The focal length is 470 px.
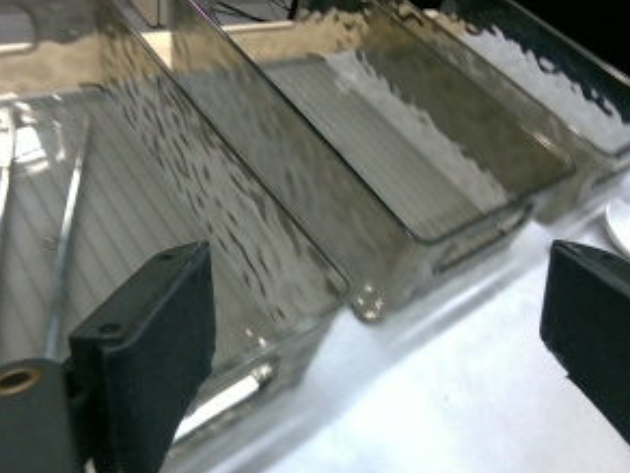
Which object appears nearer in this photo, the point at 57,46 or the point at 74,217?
the point at 74,217

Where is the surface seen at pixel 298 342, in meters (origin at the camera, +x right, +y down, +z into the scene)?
(-0.006, 0.040, 0.179)

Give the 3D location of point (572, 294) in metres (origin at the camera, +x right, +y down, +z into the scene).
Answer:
(0.050, 0.011, 0.087)

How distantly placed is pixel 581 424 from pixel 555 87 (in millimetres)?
348

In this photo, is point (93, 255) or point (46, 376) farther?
point (93, 255)

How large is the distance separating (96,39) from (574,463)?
1.250 ft

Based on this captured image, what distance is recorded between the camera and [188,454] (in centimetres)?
20.2

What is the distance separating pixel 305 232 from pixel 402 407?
11.0 centimetres

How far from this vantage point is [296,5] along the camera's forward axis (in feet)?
1.309

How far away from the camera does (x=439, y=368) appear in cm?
25.9

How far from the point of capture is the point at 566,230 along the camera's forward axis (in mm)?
370

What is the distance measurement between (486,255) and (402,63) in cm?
17.0

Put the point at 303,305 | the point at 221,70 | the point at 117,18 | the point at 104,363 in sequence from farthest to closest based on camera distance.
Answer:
the point at 221,70, the point at 117,18, the point at 303,305, the point at 104,363

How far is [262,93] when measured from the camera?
274 millimetres

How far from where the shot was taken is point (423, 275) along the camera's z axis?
24.6 cm

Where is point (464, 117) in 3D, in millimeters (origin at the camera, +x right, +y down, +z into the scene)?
(111, -88, 340)

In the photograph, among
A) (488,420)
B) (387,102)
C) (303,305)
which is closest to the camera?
(303,305)

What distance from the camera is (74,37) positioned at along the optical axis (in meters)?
0.305

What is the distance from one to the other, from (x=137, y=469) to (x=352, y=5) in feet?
1.334

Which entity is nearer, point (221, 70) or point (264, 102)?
point (264, 102)

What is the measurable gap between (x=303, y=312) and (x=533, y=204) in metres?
0.160

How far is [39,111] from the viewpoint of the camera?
310 mm

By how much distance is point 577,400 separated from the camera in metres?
0.266
